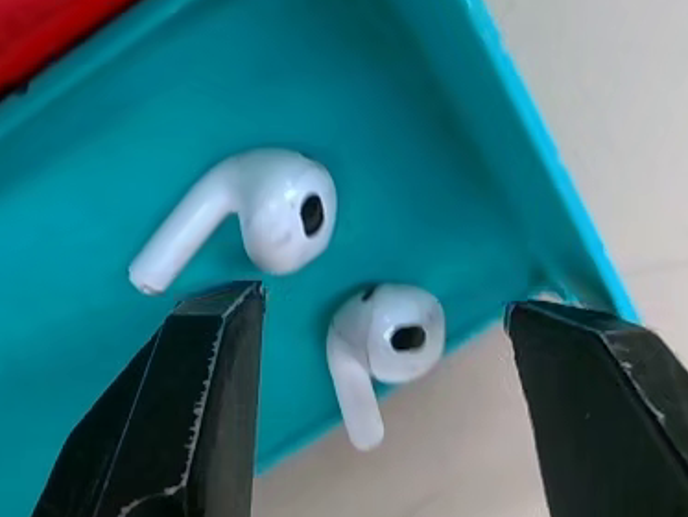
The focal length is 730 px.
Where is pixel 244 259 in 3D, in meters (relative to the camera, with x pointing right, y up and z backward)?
(-0.016, 0.000, -0.120)

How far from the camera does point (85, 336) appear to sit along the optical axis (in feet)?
0.399

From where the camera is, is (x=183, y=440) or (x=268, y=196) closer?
(x=183, y=440)

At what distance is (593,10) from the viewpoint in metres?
0.115

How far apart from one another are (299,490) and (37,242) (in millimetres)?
66

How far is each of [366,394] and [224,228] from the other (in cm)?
3.7

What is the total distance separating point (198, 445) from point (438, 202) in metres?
0.068

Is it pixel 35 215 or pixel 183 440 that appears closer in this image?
pixel 183 440

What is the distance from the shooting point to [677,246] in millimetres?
136

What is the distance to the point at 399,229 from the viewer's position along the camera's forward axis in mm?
122

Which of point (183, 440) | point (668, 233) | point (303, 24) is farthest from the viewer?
point (668, 233)

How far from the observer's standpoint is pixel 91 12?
8.5cm

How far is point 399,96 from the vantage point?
11.3cm

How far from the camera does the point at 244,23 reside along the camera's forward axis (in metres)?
0.103

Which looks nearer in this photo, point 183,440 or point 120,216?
point 183,440

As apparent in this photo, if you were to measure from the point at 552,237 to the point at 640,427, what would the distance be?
0.157 feet

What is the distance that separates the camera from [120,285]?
119 mm

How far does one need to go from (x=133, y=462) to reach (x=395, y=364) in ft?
0.206

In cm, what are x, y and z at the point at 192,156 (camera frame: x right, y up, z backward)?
(-2.3, 1.6, -11.2)

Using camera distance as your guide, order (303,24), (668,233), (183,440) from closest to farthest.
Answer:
1. (183,440)
2. (303,24)
3. (668,233)

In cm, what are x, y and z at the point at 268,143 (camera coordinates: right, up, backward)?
(-1.2, 1.8, -11.3)

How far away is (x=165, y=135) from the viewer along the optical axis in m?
0.109

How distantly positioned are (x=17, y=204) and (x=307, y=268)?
0.046m
